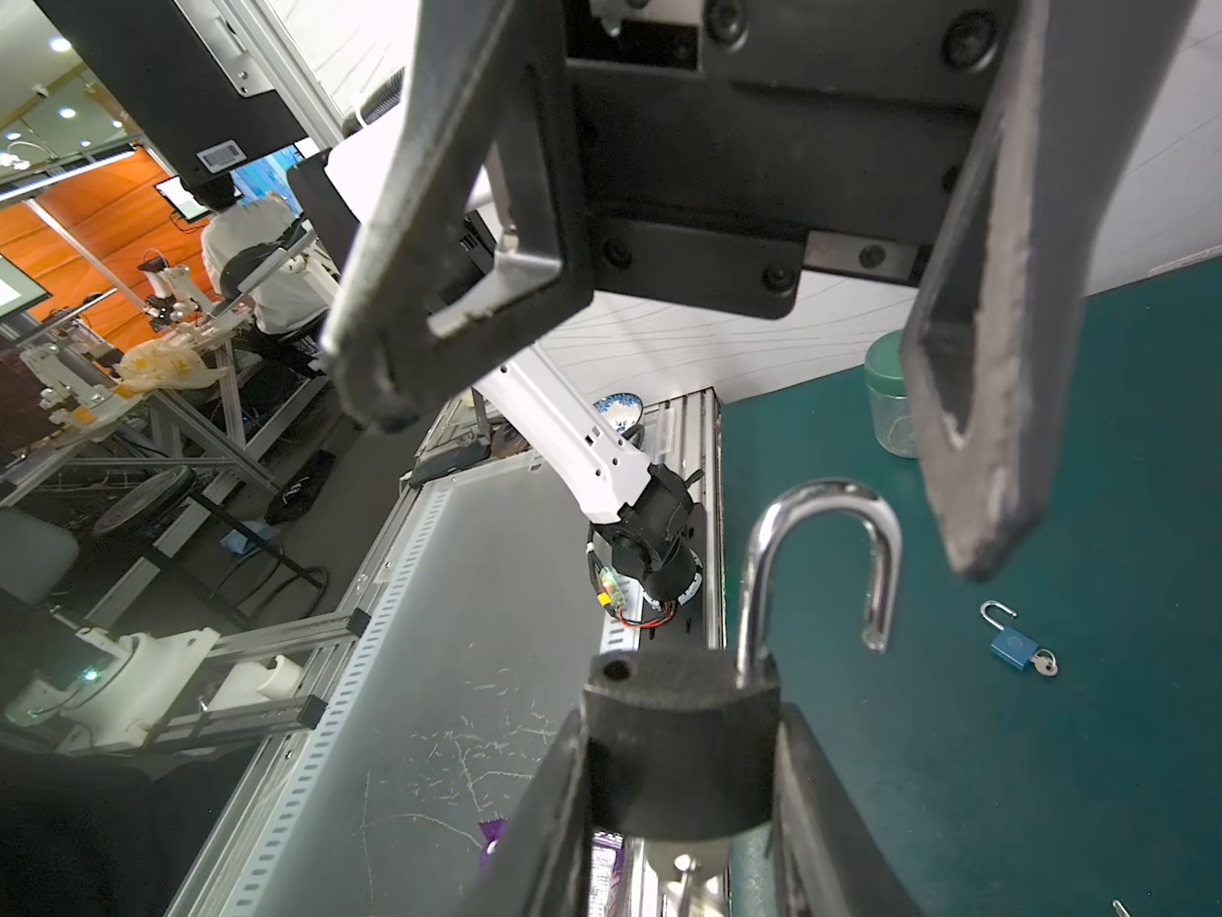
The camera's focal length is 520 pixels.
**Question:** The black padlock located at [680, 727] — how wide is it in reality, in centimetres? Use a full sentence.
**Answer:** From the image, the width of the black padlock located at [680, 727] is estimated at 3.1 cm.

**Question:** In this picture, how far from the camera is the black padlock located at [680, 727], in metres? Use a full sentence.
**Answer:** The camera sees the black padlock located at [680, 727] at a depth of 0.082 m.

